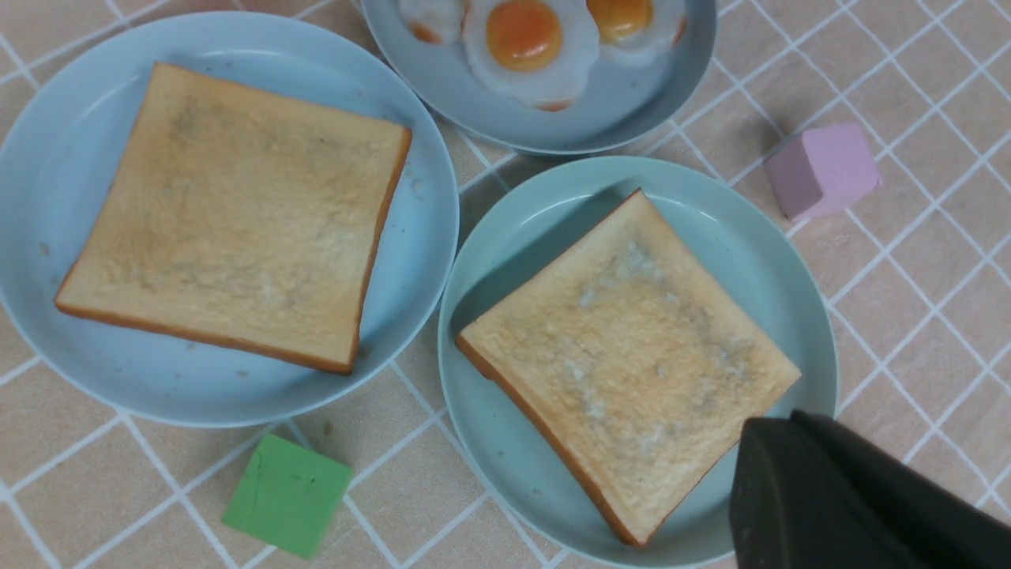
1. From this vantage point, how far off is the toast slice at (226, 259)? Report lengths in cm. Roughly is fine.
About 30 centimeters.
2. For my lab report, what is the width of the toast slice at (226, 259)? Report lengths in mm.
About 115 millimeters.
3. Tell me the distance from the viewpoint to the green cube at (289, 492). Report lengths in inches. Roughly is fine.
About 10 inches.
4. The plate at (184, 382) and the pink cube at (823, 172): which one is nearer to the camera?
The plate.
